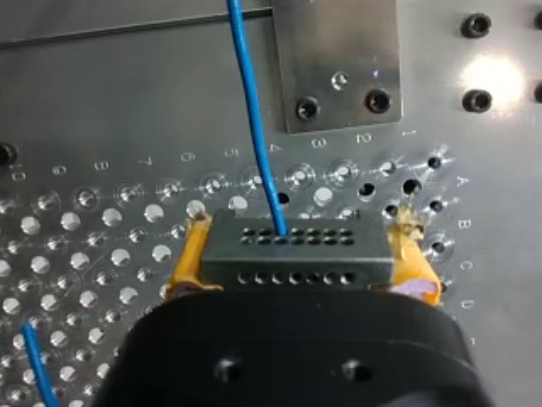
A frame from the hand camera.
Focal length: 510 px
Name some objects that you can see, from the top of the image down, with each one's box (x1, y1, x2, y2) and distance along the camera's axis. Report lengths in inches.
1. metal plate: [273, 0, 401, 132], 8.4 in
2. black hex bolt: [461, 14, 491, 39], 8.3 in
3. black hex bolt: [462, 90, 493, 114], 8.6 in
4. black hex bolt: [364, 90, 391, 114], 8.5 in
5. black hex bolt: [296, 97, 320, 122], 8.6 in

